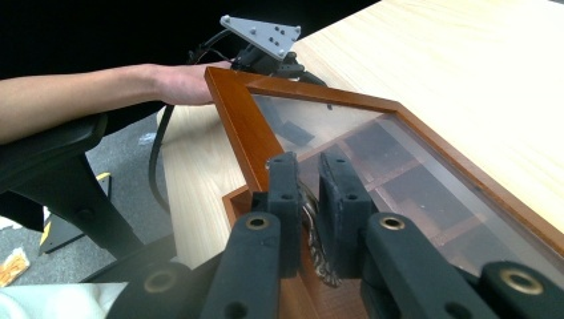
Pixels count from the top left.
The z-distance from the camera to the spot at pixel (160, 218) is 129.2 centimeters.
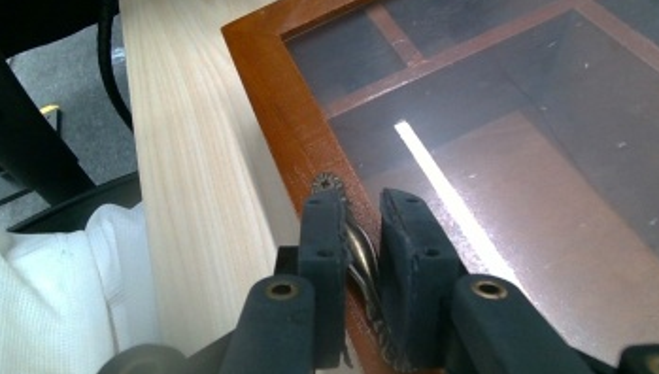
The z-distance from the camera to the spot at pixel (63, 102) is 146.7 centimeters.
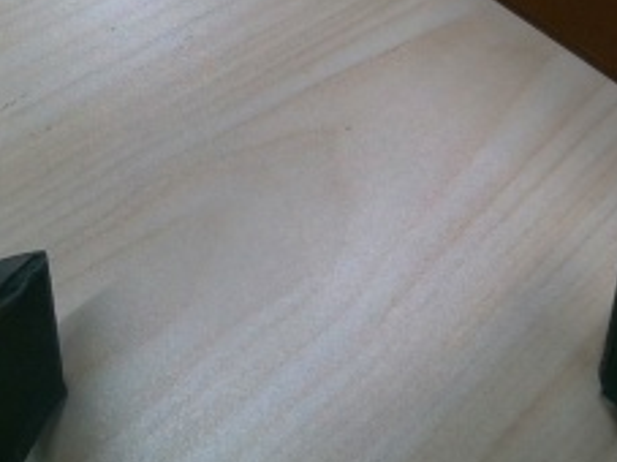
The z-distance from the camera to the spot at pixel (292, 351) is 11.9 centimeters.
